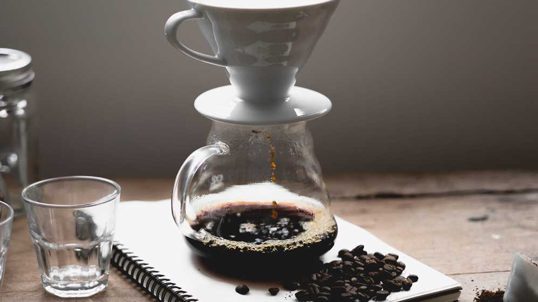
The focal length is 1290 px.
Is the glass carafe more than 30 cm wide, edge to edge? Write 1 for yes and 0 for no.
0
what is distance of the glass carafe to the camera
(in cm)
95.5 cm
